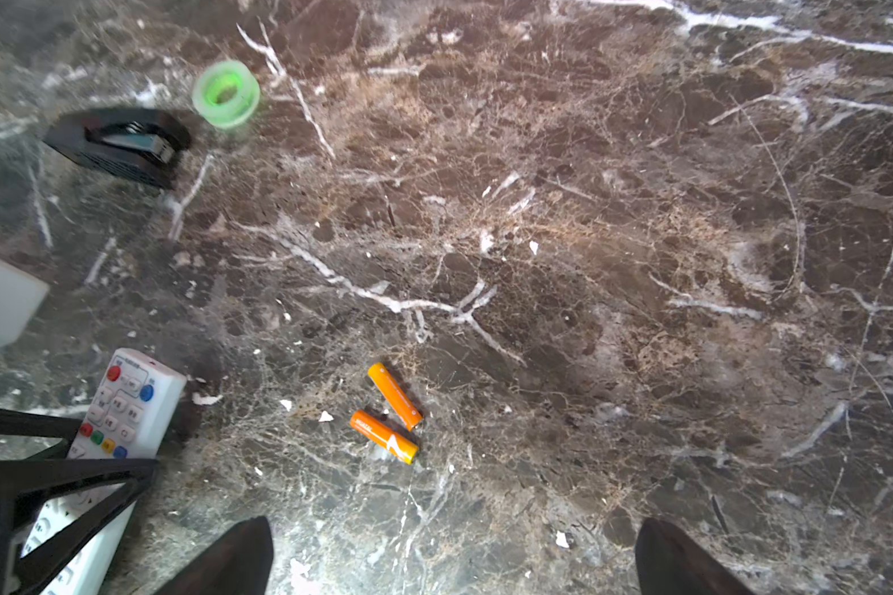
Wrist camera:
- If the image is read out row by row starting from the top, is the black stapler reached before the remote?
- Yes.
- Should a person facing the camera turn right to look at the remote?
- Yes.
- Reading the image from its top edge downward, does the remote come before the black stapler?
- No.
